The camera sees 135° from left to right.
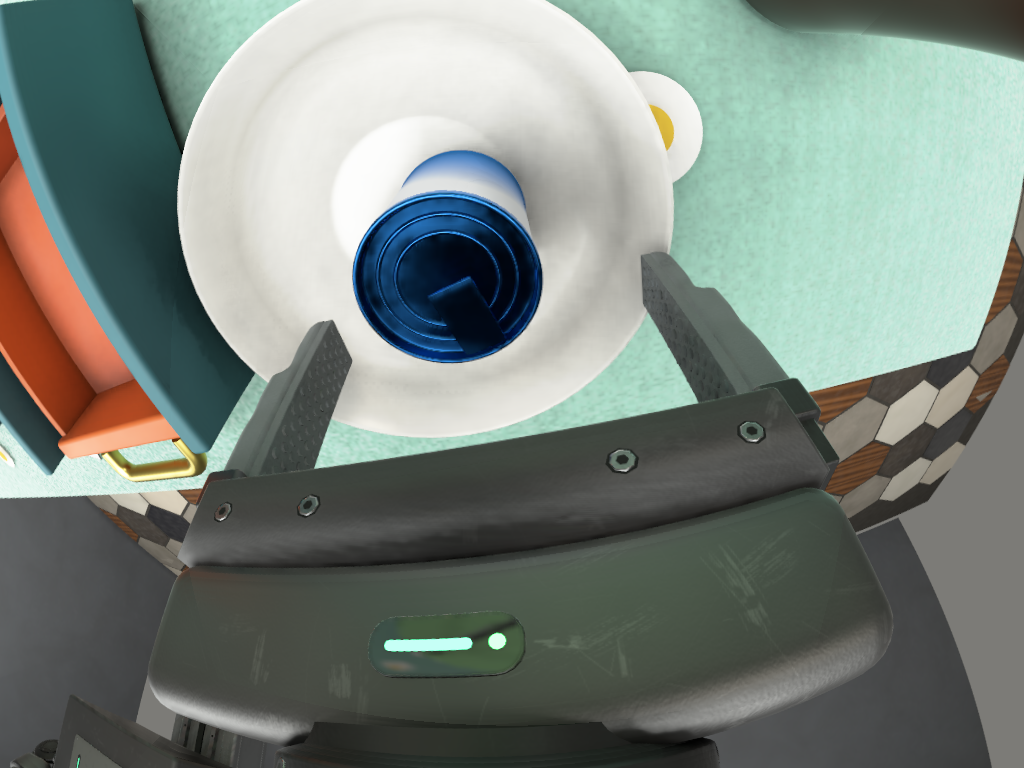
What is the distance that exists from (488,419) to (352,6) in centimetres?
16.9

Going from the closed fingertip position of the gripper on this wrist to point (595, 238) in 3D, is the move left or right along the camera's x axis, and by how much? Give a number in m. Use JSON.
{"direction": "right", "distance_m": 0.043}

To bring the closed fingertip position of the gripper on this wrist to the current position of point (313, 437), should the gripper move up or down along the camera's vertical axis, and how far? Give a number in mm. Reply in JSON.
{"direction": "down", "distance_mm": 43}

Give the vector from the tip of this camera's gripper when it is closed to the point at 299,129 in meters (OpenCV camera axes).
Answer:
(-0.073, -0.072, -0.016)

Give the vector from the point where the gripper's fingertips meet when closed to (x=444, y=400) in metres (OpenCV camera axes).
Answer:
(-0.022, 0.034, 0.049)

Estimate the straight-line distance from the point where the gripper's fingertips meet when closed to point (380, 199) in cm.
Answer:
6.9

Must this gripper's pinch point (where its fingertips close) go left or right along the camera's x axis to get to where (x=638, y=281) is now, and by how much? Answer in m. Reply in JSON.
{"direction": "right", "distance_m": 0.056}

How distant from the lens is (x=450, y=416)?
19.5 cm

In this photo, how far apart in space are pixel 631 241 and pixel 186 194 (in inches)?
6.53

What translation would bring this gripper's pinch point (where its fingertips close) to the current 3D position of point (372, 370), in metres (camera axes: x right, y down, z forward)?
(-0.057, 0.020, 0.049)

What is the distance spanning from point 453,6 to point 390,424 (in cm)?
16.8

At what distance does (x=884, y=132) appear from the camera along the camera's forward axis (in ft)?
0.453

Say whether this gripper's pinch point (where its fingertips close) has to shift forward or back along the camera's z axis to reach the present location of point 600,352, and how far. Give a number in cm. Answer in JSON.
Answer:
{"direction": "forward", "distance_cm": 2.2}

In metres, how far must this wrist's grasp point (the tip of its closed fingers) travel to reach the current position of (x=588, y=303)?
0.051

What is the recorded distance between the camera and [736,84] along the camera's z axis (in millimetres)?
137

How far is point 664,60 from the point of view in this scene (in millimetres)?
134

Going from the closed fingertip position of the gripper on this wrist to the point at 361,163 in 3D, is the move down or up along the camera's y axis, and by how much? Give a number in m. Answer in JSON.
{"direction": "up", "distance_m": 0.062}

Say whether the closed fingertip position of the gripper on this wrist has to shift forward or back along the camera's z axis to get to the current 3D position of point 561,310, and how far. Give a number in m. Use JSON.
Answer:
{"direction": "forward", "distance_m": 0.038}

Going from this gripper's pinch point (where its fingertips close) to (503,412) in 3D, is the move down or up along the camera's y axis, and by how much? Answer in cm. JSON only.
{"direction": "down", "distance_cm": 3.9}

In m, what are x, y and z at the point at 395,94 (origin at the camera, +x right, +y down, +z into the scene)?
(-0.044, -0.108, 0.134)
